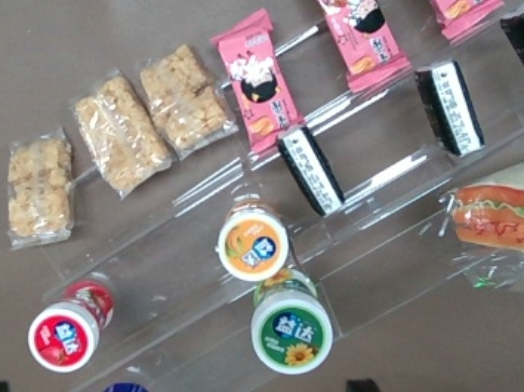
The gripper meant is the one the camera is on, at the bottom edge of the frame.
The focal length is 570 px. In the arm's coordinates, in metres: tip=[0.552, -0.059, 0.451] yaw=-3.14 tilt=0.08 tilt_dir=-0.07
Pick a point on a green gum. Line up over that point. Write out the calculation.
Green gum: at (292, 332)
Spot straight below the gripper: (240, 209)
Gap right in the image ≈ 0.038 m
Gap up in the image ≈ -0.074 m
Image right, in the arm's axes = (cos(yaw), sin(yaw)) = (cos(-3.14), sin(-3.14)) = (-1.000, -0.002)
Image up, in the arm's axes = (-sin(yaw), cos(yaw)) = (0.002, -1.000)
Move = gap right × image right + gap up × image up = 0.038 × (-1.000, -0.002) + (-0.074) × (0.002, -1.000) = (-0.038, 0.074) m
Target = tip + move = (0.552, -0.059) + (-0.038, 0.074) = (0.514, 0.015) m
Distance to move = √((-0.038)² + 0.074²) = 0.083 m
Lined up to begin with (within 0.02 m)? 0.083 ≥ 0.02, so no
